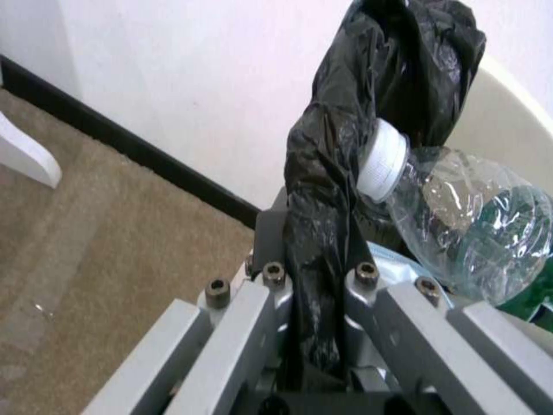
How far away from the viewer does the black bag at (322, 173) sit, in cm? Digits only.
10.0
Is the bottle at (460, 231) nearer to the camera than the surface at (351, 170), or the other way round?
surface at (351, 170)
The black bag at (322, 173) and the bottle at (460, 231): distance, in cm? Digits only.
9.0
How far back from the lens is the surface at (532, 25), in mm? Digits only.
398
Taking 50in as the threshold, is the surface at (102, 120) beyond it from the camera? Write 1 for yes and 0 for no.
0
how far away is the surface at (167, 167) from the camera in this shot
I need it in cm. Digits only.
59.3
